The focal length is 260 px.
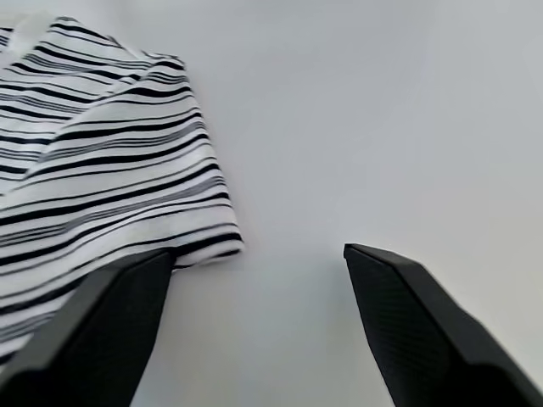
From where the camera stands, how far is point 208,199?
11.0cm

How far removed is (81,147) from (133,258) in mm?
69

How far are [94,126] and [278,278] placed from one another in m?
0.11

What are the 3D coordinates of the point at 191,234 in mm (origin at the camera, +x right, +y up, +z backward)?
(-31, -5, -102)

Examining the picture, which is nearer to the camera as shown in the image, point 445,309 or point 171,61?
point 445,309

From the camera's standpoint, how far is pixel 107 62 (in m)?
0.14

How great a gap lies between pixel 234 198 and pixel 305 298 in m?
0.05

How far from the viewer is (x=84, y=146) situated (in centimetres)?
11.4

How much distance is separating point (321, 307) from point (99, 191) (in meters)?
0.10

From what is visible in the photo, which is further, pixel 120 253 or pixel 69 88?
pixel 69 88

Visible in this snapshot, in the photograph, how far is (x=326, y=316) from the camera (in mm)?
96

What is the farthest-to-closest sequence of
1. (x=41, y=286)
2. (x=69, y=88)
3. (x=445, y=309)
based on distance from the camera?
1. (x=69, y=88)
2. (x=41, y=286)
3. (x=445, y=309)

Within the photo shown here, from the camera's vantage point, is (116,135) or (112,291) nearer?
(112,291)

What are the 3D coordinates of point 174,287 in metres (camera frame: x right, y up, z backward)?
(-0.037, -0.025, -0.100)

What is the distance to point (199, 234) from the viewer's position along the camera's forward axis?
10.2cm

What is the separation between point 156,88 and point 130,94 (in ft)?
0.04

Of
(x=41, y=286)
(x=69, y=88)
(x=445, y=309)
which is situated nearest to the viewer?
(x=445, y=309)

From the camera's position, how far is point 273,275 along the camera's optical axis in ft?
0.34

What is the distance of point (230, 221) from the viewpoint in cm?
10.5

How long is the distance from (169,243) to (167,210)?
15 millimetres

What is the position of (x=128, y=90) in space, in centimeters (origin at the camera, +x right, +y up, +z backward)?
(-7.0, 6.6, -12.9)

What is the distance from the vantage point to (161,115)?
128mm

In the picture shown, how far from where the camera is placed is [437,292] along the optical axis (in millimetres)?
61
